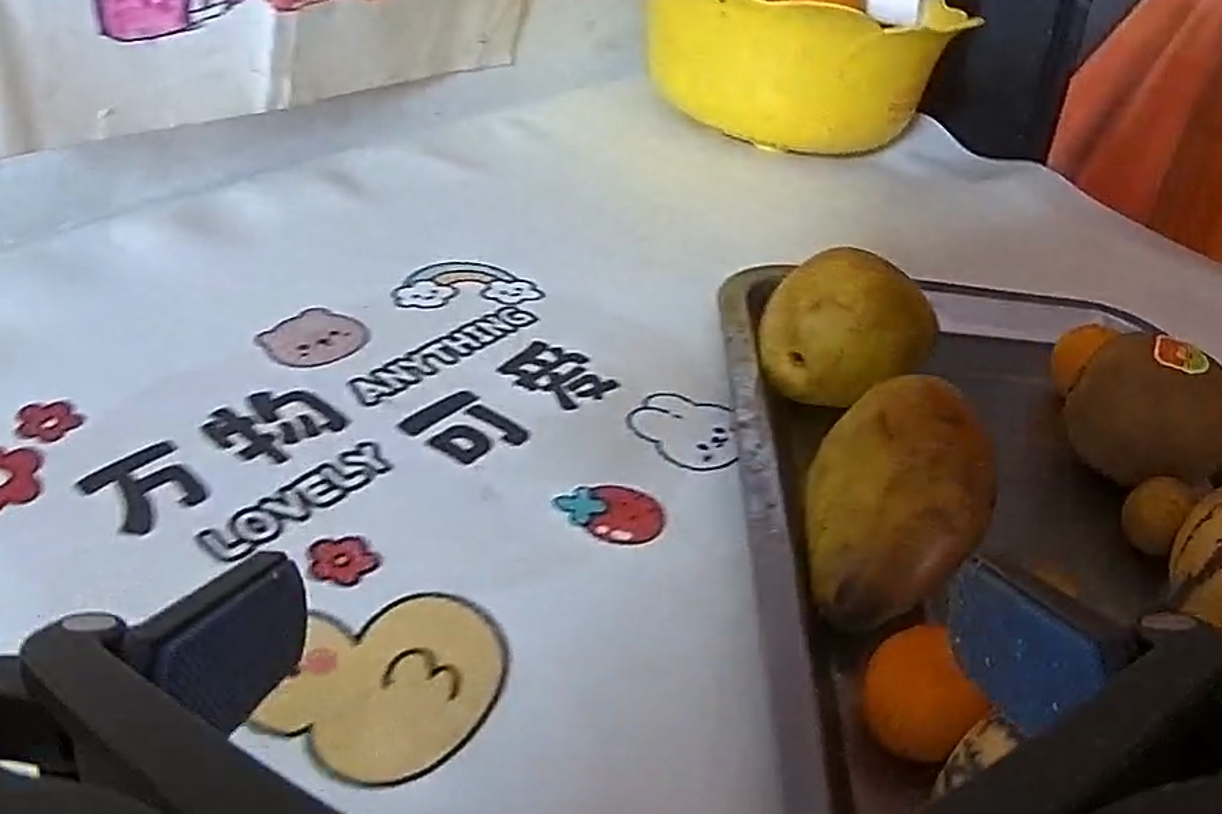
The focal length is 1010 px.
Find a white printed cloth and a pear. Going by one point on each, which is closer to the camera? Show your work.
White printed cloth: at (209, 409), depth ≈ 29.0 cm
Pear: at (844, 326), depth ≈ 32.0 cm
Depths: 29.0 < 32.0
Answer: white printed cloth
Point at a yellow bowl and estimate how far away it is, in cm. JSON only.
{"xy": [790, 60], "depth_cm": 52.0}
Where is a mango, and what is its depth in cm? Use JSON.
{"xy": [899, 498], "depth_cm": 24.4}
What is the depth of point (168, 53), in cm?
37.1
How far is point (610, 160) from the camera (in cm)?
52.7
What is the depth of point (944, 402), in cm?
26.1
